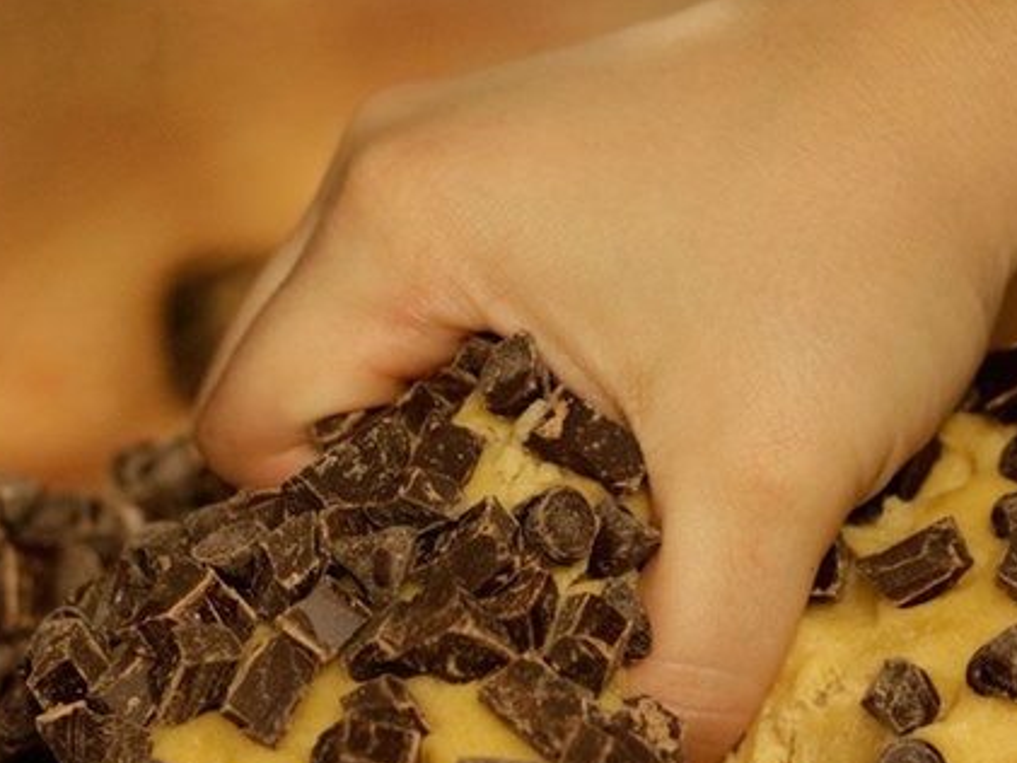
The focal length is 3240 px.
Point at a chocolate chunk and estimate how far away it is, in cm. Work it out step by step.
Position in the image: (436, 638)
Opposite edges: (349, 657), (506, 631)
Size in the image = sqrt((506 - 349)^2 + (657 - 631)^2) = 159 px
Physical size ≈ 1.7 cm
Depth = focal length * physical size / size in the image = 3240 * 1.7 / 159 = 34.6 cm
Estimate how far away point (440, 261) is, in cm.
36.1
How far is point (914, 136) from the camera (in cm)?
35.7
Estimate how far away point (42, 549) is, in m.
0.402
